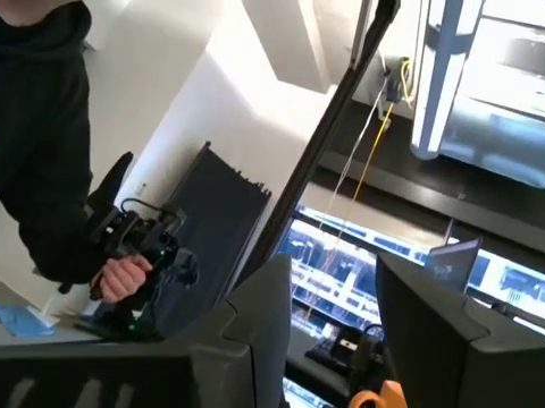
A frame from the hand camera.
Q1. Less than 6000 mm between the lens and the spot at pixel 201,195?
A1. yes

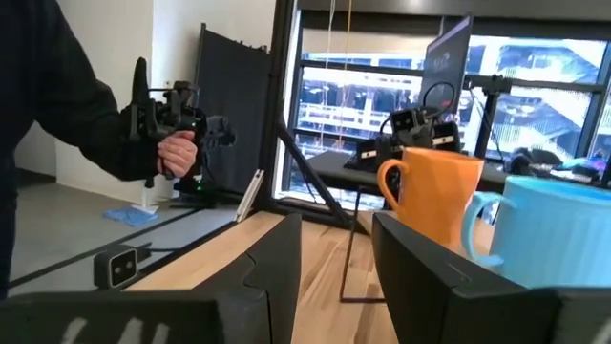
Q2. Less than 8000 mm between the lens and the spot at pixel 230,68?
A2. yes

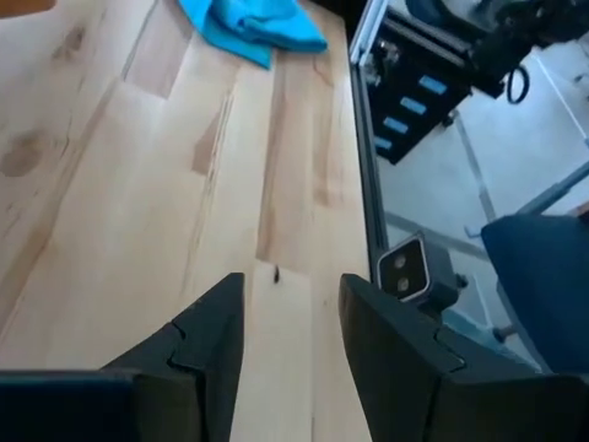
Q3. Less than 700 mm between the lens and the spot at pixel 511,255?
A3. no

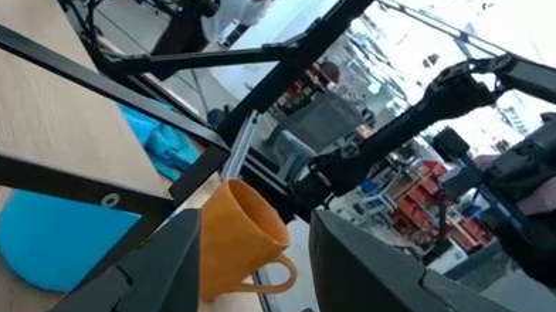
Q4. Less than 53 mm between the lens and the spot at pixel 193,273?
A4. no

